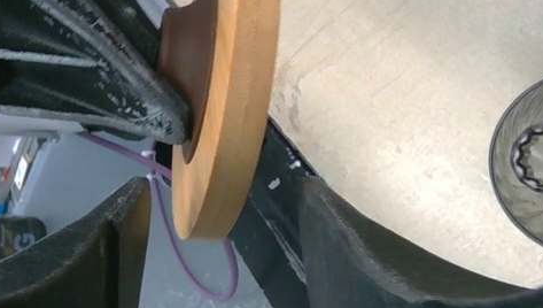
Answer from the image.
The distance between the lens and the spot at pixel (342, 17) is 412 mm.
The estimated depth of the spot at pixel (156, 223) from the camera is 568 mm.
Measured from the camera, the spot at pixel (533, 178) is 311 mm away.
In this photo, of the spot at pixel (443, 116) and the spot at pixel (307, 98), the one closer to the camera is the spot at pixel (443, 116).
